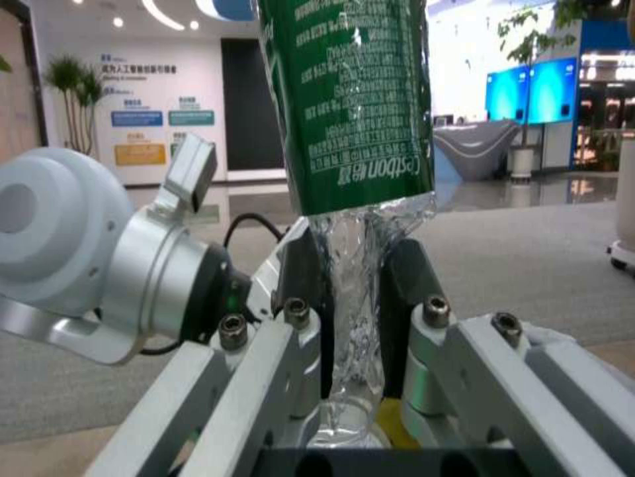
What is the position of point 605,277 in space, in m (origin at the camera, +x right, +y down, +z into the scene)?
(1.361, 0.136, 1.507)

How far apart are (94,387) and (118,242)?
92.5 centimetres

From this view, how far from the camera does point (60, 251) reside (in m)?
0.190

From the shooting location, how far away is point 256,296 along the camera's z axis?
8.80 inches

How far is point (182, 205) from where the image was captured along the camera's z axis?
0.751 ft

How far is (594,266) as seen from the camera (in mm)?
1645

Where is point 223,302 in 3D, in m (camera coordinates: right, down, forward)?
(-0.066, 0.033, 0.222)

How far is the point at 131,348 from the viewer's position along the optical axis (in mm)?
213

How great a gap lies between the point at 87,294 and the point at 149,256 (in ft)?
0.132

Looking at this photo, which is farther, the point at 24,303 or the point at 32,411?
the point at 32,411

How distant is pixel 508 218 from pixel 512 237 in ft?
2.511

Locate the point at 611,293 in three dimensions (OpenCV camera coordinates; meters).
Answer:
(1.244, 0.172, 1.349)

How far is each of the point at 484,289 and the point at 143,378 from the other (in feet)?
4.456

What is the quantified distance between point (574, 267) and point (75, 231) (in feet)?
6.848

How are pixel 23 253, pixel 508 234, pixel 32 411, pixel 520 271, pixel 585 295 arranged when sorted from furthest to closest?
pixel 508 234 > pixel 520 271 > pixel 585 295 > pixel 32 411 > pixel 23 253

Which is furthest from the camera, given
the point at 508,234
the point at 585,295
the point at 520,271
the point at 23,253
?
the point at 508,234

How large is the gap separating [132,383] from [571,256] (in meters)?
2.192

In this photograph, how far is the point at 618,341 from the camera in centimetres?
100.8

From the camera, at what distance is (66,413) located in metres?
0.819

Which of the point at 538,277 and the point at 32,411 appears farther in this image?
the point at 538,277

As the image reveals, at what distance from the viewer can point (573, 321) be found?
1.135 meters

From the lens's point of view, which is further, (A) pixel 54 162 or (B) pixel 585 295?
(B) pixel 585 295

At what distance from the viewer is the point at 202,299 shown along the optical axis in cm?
21.2
